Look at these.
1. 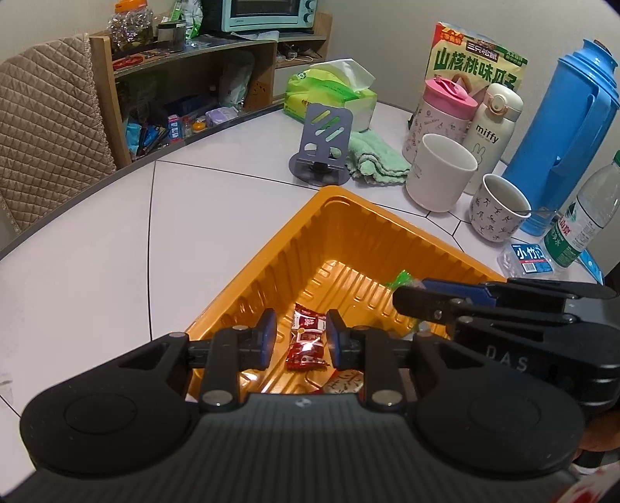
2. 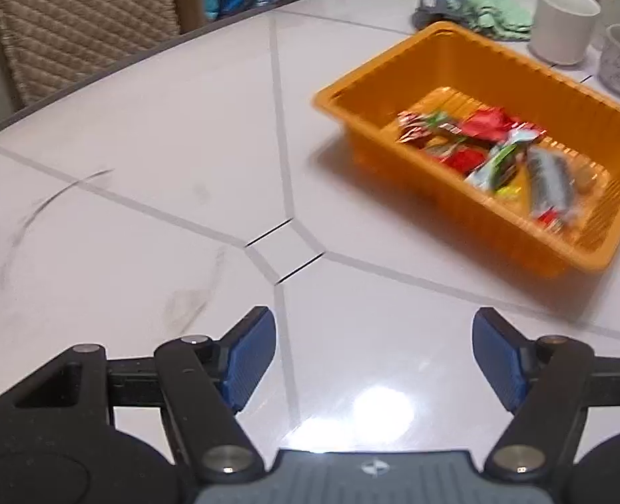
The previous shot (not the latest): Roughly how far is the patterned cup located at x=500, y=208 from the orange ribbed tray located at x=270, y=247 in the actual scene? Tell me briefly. 29cm or so.
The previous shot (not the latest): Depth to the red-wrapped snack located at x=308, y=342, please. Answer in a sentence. It's 22cm away.
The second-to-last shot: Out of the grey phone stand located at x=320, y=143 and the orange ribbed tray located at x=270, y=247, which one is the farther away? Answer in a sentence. The grey phone stand lies farther out.
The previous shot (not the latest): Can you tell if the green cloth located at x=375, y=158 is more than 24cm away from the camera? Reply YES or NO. YES
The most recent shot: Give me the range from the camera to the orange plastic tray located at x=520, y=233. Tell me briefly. About 33cm from the camera.
